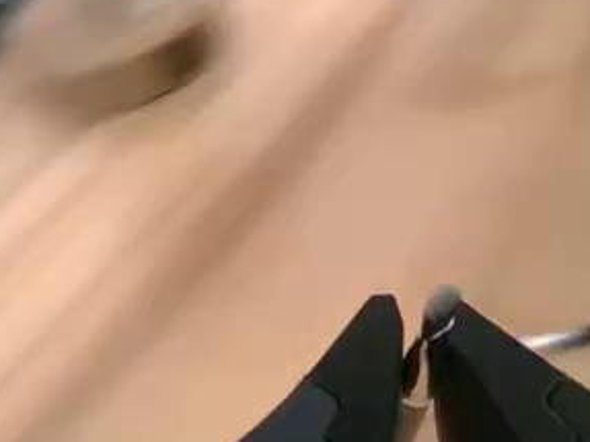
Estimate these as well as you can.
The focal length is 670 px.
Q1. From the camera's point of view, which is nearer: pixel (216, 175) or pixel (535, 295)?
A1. pixel (535, 295)

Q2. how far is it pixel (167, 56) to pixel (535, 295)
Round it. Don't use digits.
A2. twenty-six centimetres

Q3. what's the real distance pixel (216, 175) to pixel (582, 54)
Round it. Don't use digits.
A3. twenty-two centimetres

